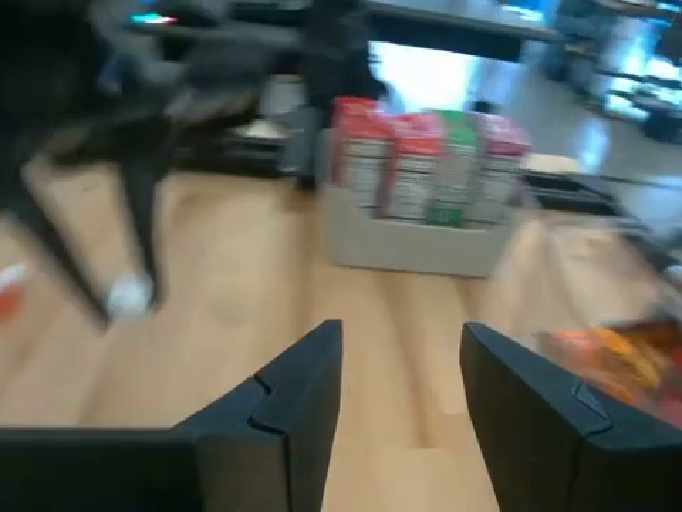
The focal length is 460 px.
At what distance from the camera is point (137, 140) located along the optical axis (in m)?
0.192

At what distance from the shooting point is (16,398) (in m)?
0.289

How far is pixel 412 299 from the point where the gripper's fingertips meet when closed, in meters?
0.306

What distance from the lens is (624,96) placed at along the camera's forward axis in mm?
3726

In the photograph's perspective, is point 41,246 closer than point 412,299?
Yes

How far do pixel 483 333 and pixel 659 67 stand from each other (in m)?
4.658

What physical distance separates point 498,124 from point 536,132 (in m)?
3.071

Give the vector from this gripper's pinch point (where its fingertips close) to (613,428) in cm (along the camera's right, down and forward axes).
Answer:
(1.8, 0.3, -5.1)

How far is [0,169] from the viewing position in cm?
17.0

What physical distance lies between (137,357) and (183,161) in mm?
274

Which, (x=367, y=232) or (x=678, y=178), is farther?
(x=678, y=178)

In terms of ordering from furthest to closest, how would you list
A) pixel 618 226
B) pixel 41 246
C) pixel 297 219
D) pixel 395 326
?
pixel 618 226 > pixel 297 219 > pixel 395 326 > pixel 41 246

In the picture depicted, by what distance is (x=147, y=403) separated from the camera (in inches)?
11.70

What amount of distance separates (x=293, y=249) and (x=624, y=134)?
3843 mm

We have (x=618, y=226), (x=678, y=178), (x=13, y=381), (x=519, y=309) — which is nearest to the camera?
(x=13, y=381)

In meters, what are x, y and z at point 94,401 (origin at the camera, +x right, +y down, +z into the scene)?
(-0.152, 0.091, 0.294)

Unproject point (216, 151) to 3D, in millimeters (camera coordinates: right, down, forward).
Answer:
(-139, -118, 530)

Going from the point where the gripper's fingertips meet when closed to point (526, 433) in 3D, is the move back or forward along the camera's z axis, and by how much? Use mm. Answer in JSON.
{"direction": "back", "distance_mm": 38}

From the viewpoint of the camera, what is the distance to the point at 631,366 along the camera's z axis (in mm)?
316

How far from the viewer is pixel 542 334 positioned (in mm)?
393

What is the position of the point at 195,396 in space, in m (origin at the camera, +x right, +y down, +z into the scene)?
(-0.094, 0.091, 0.306)

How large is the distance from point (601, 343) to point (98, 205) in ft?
1.521

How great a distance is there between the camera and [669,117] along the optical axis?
344.1cm

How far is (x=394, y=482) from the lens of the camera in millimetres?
274

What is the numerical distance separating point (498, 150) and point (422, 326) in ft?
0.563

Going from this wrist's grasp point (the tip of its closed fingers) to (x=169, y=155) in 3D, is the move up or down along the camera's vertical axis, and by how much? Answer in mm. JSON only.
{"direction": "up", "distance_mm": 66}

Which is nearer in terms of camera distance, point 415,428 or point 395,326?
point 415,428
